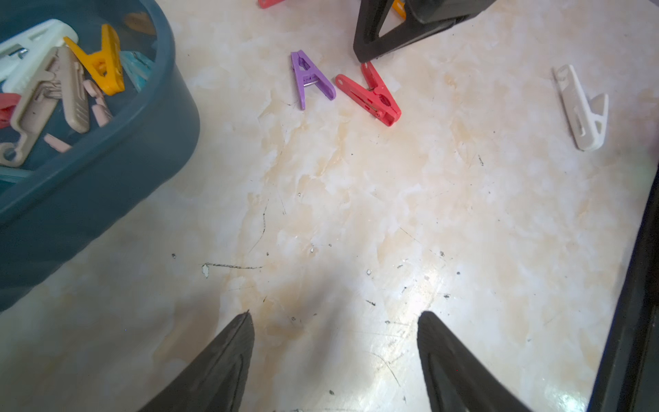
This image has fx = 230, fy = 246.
Q1. Which side would I find the dark teal storage box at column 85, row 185 on relative to my fingers, left or right?
A1. left

Q2. Which way is the white clothespin at column 587, row 113, left or right of the gripper jaws?
A2. right

Q3. How much reach is still needed along the approach axis to get level with the dark teal storage box? In mm, please. No need to be exact.
A3. 28 mm

Q4. Which way to the red clothespin at column 374, row 99 from the tool tip, left or right?
A4. right

